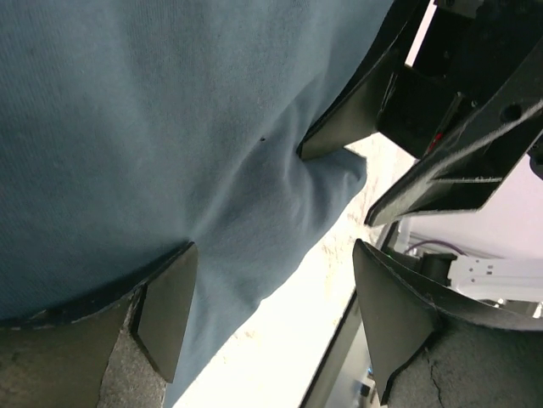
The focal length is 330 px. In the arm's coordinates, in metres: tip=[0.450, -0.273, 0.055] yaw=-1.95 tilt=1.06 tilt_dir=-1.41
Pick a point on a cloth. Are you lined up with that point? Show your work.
Cloth: at (157, 116)
Where the gripper would land if it went straight down: (241, 236)
Error right in the image ≈ -0.041 m
Error up in the image ≈ 0.061 m
Image right, in the arm's axes = (cos(yaw), sin(yaw)) = (cos(-1.95), sin(-1.95)) = (-0.370, -0.929)
Image up, in the arm's axes = (-sin(yaw), cos(yaw)) = (0.929, -0.370)
Move = error right × image right + error up × image up = -0.041 × (-0.370, -0.929) + 0.061 × (0.929, -0.370) = (0.072, 0.016) m
New position = tip + move = (0.450, -0.273) + (0.072, 0.016) = (0.522, -0.257) m
Length of the move = √(0.072² + 0.016²) = 0.074 m
Lined up (within 0.02 m)? 0.074 ≥ 0.02, so no
